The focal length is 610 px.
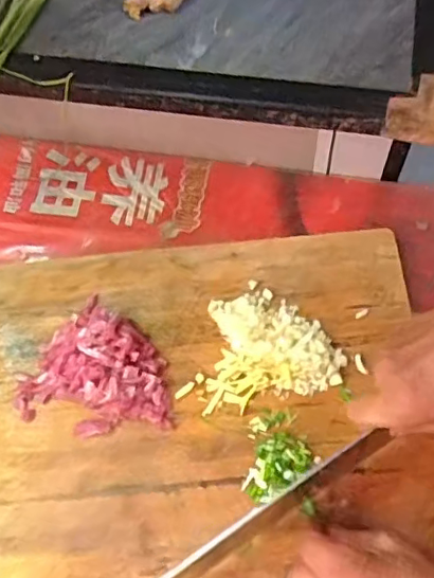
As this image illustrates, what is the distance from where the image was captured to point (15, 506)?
0.488 meters

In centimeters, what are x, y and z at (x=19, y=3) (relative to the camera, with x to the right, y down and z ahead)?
(-16.7, -24.2, 50.3)

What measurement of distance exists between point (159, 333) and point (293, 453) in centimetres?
14.8

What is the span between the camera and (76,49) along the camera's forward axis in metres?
0.488

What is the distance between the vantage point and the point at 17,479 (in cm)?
49.5

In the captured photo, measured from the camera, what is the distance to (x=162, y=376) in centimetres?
51.6

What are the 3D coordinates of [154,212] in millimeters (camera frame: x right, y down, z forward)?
(-61, -75, 585)

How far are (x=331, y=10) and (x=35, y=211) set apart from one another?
33.0cm

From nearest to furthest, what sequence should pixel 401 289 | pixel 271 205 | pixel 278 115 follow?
pixel 278 115 → pixel 401 289 → pixel 271 205

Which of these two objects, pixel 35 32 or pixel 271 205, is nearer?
pixel 35 32

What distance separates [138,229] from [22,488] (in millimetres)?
243

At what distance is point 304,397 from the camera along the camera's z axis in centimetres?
50.2

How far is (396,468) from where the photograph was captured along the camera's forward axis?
0.479 meters

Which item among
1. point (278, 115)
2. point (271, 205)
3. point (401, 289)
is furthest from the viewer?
point (271, 205)

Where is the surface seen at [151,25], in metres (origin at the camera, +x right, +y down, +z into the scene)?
(-0.054, -0.217, 0.491)

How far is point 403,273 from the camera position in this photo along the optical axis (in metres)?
0.539

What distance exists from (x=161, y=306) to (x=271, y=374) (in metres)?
0.113

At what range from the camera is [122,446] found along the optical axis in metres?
0.497

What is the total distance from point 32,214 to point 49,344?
146 millimetres

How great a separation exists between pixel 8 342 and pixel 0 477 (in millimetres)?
109

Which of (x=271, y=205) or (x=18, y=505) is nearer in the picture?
(x=18, y=505)

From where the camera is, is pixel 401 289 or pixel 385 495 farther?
pixel 401 289

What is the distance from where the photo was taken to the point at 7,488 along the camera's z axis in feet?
1.618
